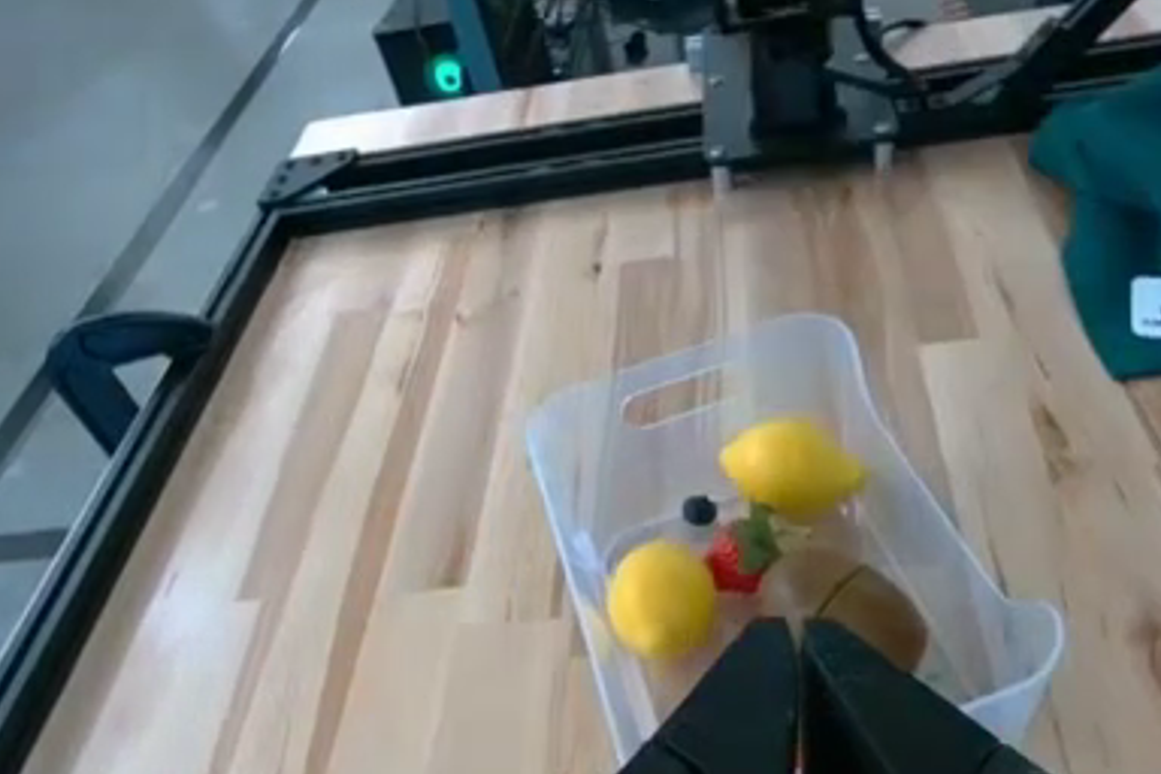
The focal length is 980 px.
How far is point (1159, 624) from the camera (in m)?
0.37
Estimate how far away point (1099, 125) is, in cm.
51.5
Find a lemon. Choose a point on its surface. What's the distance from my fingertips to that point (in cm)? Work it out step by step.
Where the fingertips would meet: pixel (812, 670), depth ≈ 11.0 cm
Lemon: pixel (663, 582), depth ≈ 37.4 cm
Ahead = object depth - fingertip depth = 37.4 - 11.0 = 26.4 cm
Right of the fingertips ≈ -3.2 cm
Down from the fingertips ≈ 1.2 cm
Straight-line distance = sqrt(ahead^2 + right^2 + down^2) = sqrt(26.4^2 + (-3.2)^2 + 1.2^2) = 26.6 cm
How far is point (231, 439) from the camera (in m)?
0.53
